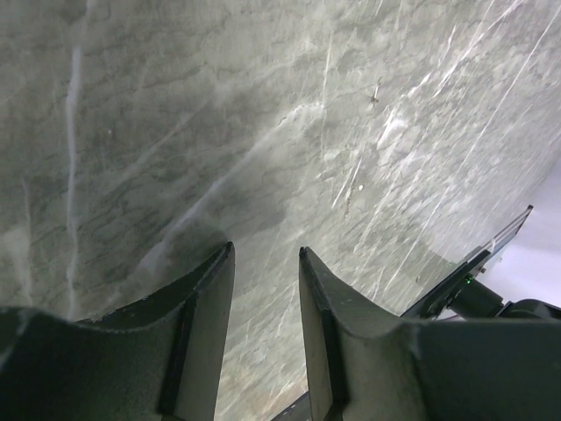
i need the depth for the surface at (x=503, y=282)
No need to be exact. Answer: The surface at (x=503, y=282) sits 79cm from the camera.
Let me check the distance from the surface at (x=487, y=258) to the surface at (x=529, y=308). No need to be exact. Answer: Measured in 3D, the distance from the surface at (x=487, y=258) to the surface at (x=529, y=308) is 13cm.
Of the surface at (x=196, y=167) and the surface at (x=511, y=208), which is a longer way from the camera? Answer: Between the surface at (x=196, y=167) and the surface at (x=511, y=208), the one lying at greater depth is the surface at (x=511, y=208).
